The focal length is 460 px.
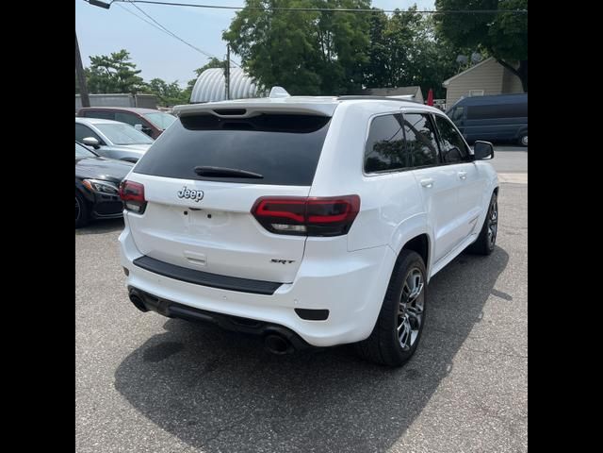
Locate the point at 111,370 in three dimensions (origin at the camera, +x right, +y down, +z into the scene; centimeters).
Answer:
(-126, 95, 308)

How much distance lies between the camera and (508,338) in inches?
138

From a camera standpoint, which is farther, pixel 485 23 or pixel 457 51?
pixel 457 51

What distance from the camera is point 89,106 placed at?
16484 mm

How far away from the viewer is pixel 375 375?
9.83 ft

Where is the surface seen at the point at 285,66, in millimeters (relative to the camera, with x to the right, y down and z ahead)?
(-1197, -11594, 33688)

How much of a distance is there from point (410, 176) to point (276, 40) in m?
32.4

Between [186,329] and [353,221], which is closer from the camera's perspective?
[353,221]

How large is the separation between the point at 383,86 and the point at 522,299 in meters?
44.1

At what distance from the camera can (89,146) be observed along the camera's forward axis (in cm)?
925

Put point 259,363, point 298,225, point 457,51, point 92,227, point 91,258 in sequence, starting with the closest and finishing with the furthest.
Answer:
point 298,225 < point 259,363 < point 91,258 < point 92,227 < point 457,51

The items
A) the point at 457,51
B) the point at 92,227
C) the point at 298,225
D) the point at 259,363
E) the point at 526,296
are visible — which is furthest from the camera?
the point at 457,51

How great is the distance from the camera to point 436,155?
3.85 meters

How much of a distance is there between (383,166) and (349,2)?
37168mm

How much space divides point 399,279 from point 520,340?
51.4 inches

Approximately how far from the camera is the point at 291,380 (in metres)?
2.94

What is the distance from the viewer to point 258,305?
2510 millimetres

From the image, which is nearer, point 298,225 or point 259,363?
point 298,225

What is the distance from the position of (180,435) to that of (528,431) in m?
1.81

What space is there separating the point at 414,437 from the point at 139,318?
2402 mm

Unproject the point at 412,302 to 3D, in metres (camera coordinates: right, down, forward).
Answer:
(0.75, 0.52, 3.15)

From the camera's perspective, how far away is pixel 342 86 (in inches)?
1510

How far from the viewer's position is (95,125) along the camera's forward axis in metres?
9.66
